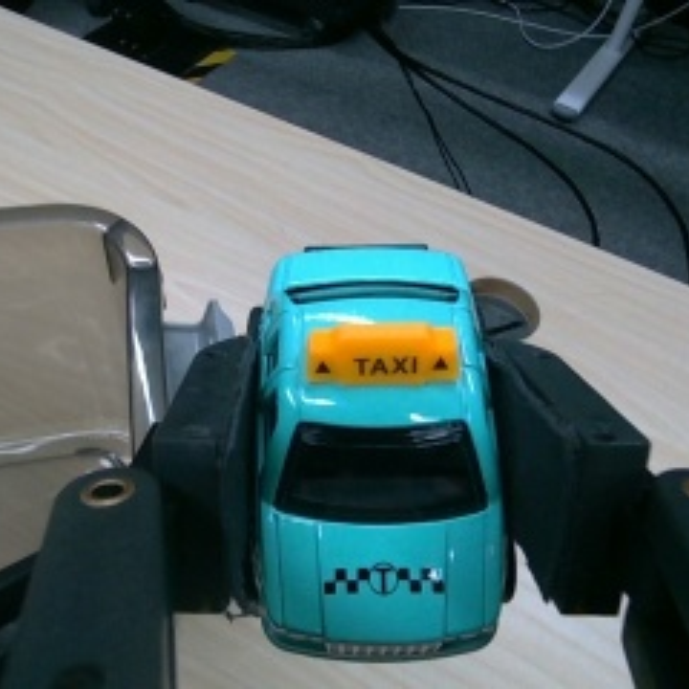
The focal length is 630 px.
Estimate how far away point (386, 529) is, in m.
0.081
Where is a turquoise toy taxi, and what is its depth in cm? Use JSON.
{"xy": [377, 460], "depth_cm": 8.4}
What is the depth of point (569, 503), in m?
0.072
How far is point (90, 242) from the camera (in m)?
0.219
